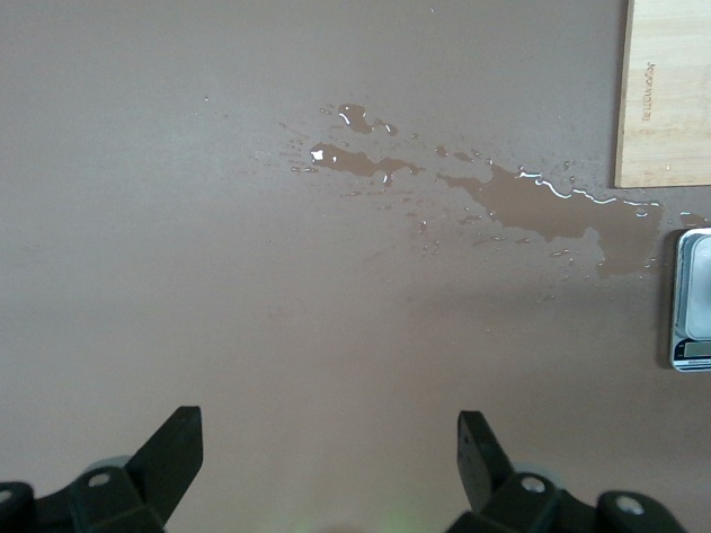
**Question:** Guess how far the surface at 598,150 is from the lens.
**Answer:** Roughly 22.7 inches

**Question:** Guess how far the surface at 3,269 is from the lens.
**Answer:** Roughly 24.9 inches

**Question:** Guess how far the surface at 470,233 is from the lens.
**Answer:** Roughly 23.8 inches

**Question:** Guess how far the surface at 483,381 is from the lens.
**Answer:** Roughly 25.3 inches

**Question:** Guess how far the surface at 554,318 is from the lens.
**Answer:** Roughly 24.5 inches

